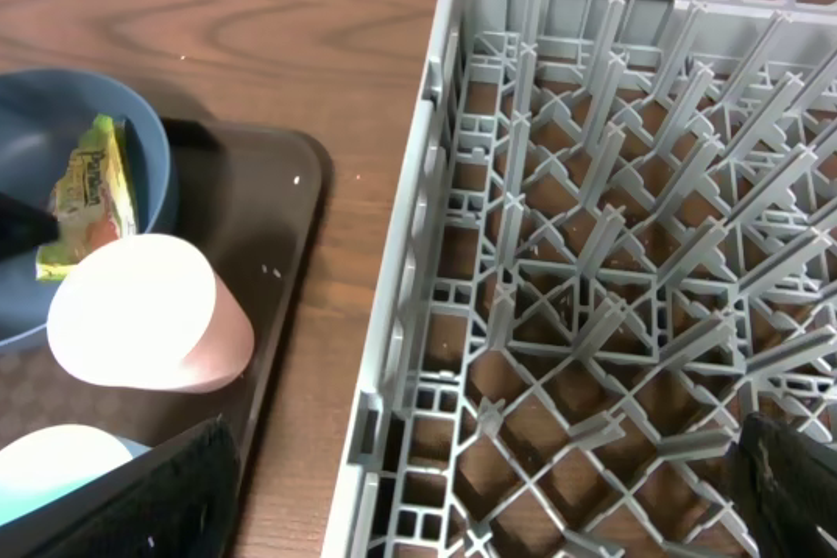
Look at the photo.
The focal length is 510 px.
Which side would I find the pink cup at (150,331) on relative to my fingers, left or right?
left
How far is it from the fingertips to the black tray at (248,209)? In centimeters, please.
32
Say the depth of the pink cup at (150,331). In centimeters, please.
23
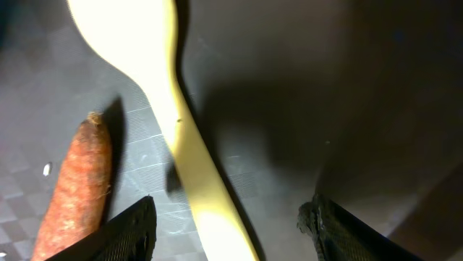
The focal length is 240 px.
Which side would I find the carrot at (74,212) on relative to my fingers, left or right?
left
How far is it from the fingertips to the pale yellow spoon at (127,28)? In centimeters, please.
8
Say the depth of the carrot at (74,212). In centimeters, please.
9
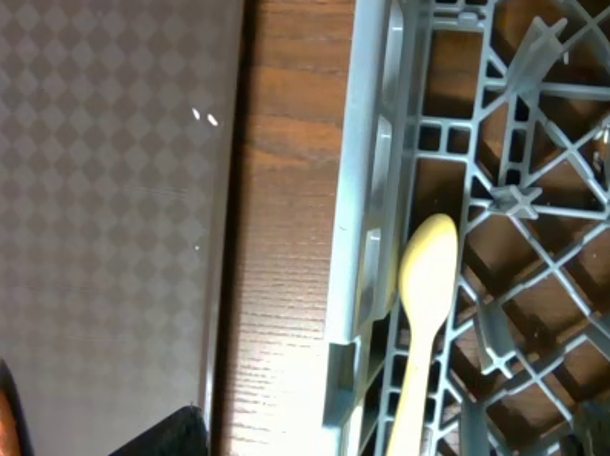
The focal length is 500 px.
Which side would I find the pale yellow spoon at (426,283) on relative to my fingers, left or right?
right
Say the depth of the pale yellow spoon at (426,283). In centimeters, please.
22
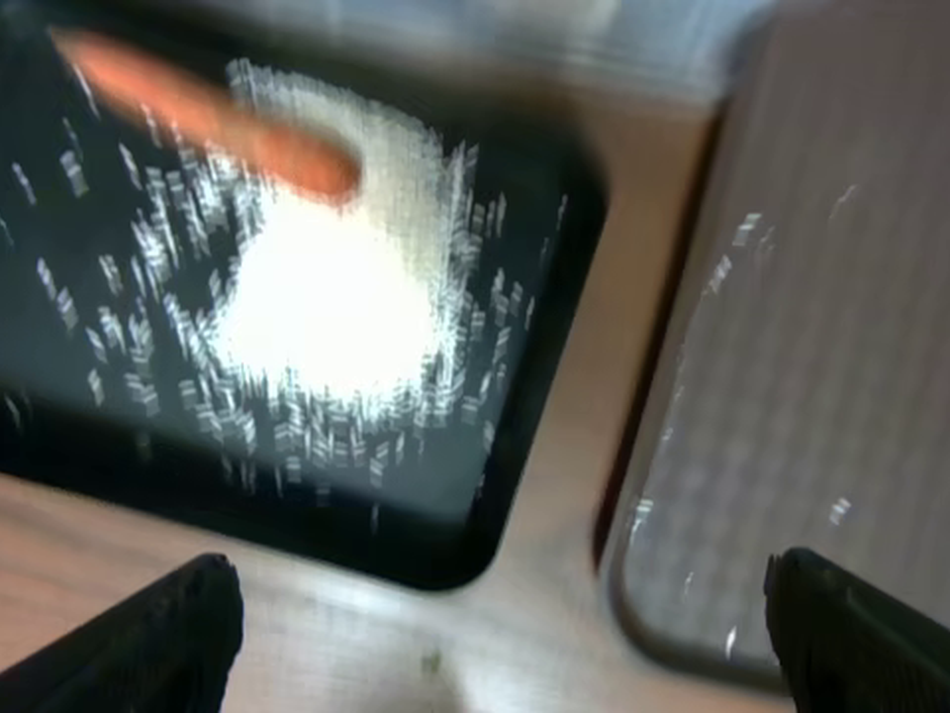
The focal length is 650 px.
Which side would I find the carrot at (135,82) on relative to my fingers, left or right?
left
Say the depth of the carrot at (135,82). In centimeters, please.
25
